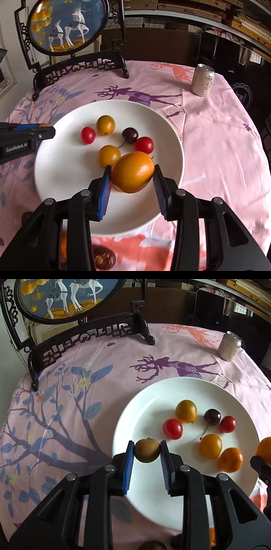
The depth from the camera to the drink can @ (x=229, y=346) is 263 mm.
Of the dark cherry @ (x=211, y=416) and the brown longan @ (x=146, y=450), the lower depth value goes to the brown longan.
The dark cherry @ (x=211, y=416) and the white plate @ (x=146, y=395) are 114 mm apart.
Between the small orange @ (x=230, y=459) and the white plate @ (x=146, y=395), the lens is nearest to the small orange.
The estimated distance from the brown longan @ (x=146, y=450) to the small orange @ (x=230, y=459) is 130 mm.
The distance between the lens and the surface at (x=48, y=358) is 299 mm.
